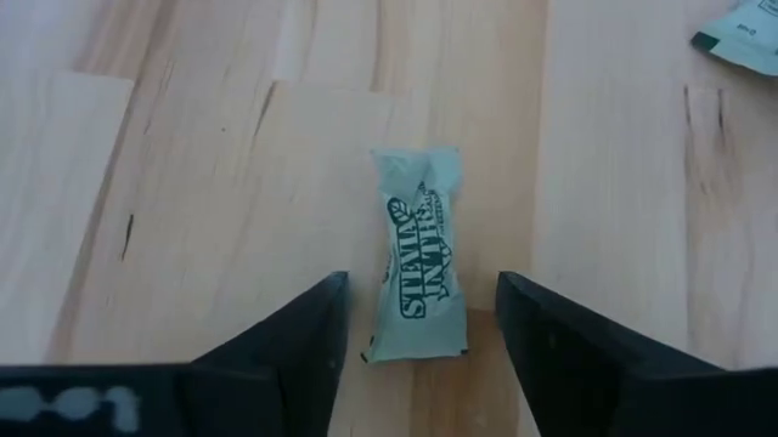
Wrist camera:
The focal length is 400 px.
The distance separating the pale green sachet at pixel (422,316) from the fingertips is 1.5 centimeters.
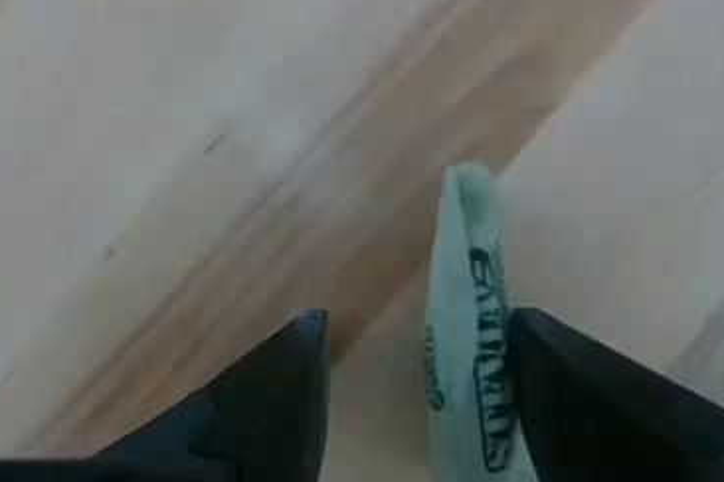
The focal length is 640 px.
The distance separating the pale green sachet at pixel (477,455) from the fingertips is 2.1 centimeters.
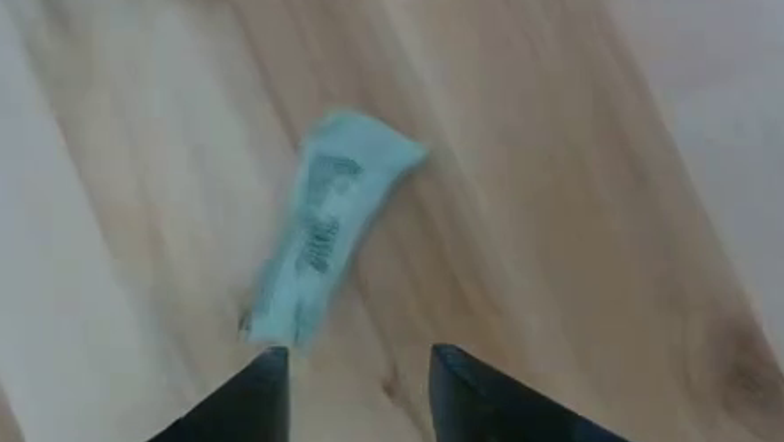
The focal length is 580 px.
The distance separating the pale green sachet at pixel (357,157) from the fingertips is 5.1 centimeters.
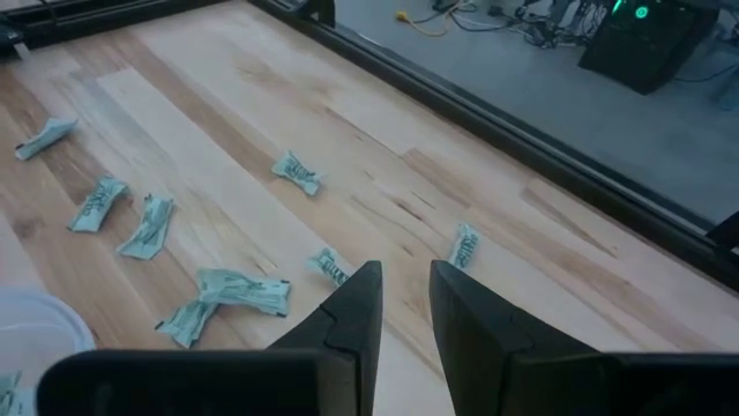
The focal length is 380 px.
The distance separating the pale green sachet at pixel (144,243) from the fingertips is 26.7 centimeters.
